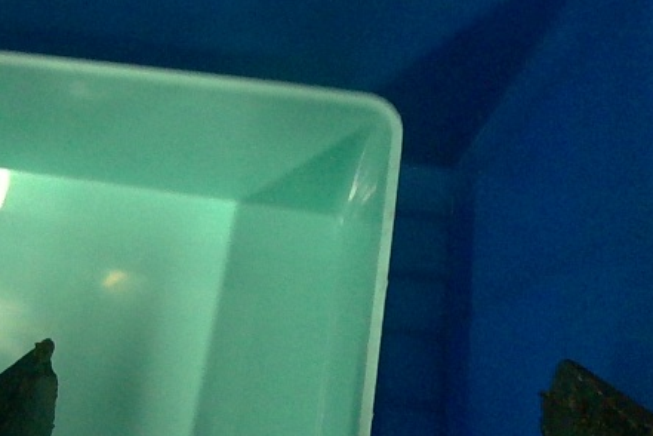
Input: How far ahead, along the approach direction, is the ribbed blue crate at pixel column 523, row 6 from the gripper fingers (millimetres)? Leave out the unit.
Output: 129
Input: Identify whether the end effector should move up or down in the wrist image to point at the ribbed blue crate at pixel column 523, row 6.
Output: up
